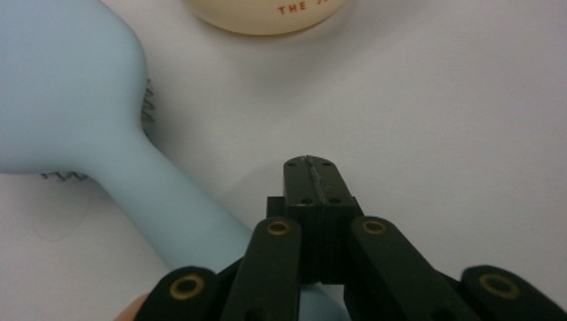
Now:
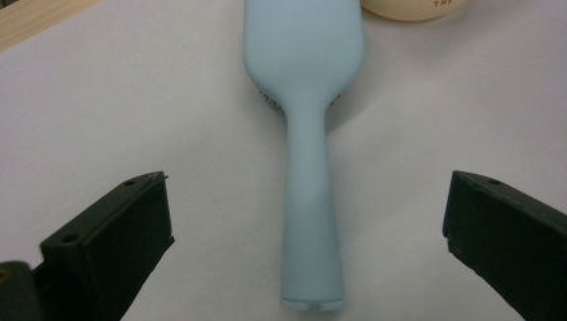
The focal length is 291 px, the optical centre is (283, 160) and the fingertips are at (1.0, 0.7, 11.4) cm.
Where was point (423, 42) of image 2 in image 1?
[284, 63]
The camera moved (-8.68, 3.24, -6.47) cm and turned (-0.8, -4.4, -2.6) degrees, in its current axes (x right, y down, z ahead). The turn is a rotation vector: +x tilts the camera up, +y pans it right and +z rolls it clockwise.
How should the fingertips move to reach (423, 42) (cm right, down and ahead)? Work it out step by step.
Match in image 1: (284, 63)
Lens distortion: small
Corrected for the turn = (284, 63) rotated by (0.8, 4.4, 2.6) degrees = (311, 59)
Parallax in x = 311 - 423 = -112 px
Pixels from centre = 311 - 283 = 28 px
Depth = (focal length × move right - pixels from centre × move ahead) / parallax = (291 × (-8.68) - 28 × (-6.47)) / (-112) = (-2525.88 - (-181.16)) / (-112) = -2344.72 / (-112) = 20.9 cm
Right of the camera = (x - centre x) × depth / focal length = (423 - 283) × 20.9 / 291 = 10.1 cm
Down from the camera = (y - centre y) × depth / focal length = (42 - 160) × 20.9 / 291 = -8.5 cm
Offset = (right, down, depth) - fingertips = (10.1, -8.5, 20.9) - (1.0, 0.7, 11.4) = (9.1, -9.2, 9.5) cm
Would the fingertips close on that exact spot? no
